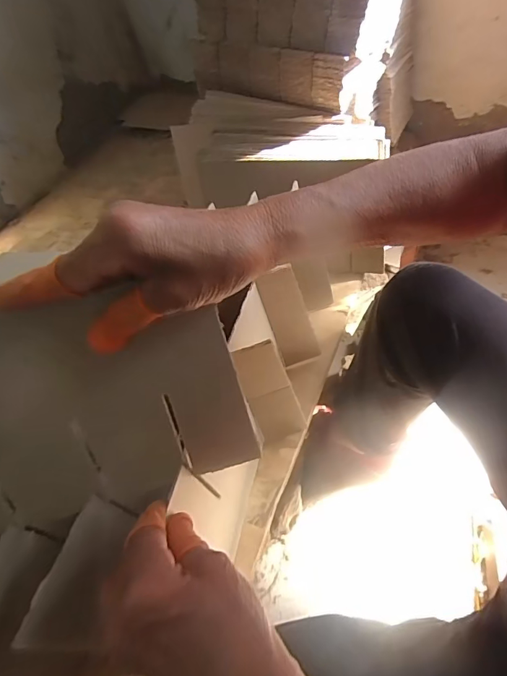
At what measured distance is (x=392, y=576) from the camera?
69.6cm

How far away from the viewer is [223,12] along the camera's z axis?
1.904 feet

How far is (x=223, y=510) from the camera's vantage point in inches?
17.17

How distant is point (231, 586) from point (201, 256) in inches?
7.44

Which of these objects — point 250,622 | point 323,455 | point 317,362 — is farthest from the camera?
point 323,455

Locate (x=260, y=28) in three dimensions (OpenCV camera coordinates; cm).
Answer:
(2.1, -47.0, 56.9)

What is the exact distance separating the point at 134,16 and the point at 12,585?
1.085m

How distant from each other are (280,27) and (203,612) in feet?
2.247

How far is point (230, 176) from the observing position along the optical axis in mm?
601

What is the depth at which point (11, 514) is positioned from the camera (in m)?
0.343

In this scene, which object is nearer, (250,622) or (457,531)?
(250,622)

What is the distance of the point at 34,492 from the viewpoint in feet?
1.100

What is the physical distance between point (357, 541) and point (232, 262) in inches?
26.92

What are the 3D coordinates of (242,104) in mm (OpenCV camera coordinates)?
(-4, -392, 645)

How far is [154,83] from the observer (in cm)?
105.3

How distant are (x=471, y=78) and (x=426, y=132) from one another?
0.502ft

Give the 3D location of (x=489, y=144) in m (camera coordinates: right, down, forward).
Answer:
(0.174, -0.141, 0.245)

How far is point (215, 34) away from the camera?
0.611 meters

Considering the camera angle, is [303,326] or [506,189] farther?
[303,326]

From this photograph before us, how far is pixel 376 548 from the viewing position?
724mm

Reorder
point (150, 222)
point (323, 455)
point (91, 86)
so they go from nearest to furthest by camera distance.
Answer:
point (150, 222) → point (323, 455) → point (91, 86)

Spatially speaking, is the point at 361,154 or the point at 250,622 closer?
the point at 250,622

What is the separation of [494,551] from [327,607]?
0.937 feet
